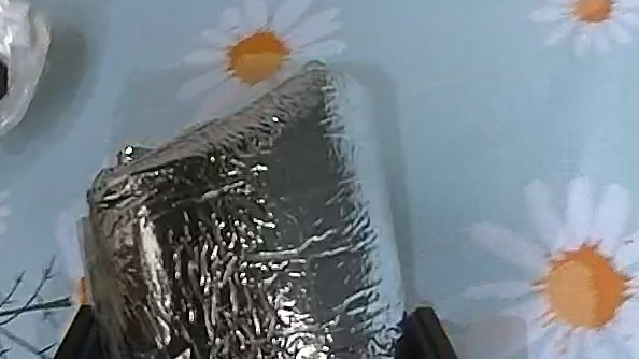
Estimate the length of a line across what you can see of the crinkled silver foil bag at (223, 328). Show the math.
Real size ≈ 5.0 cm
Edges: (106, 348), (406, 299)
Apparent size = √((406 - 106)² + (348 - 299)²) = 304 px
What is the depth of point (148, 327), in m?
0.096
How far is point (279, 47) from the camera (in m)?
0.227
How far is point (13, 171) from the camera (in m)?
0.252
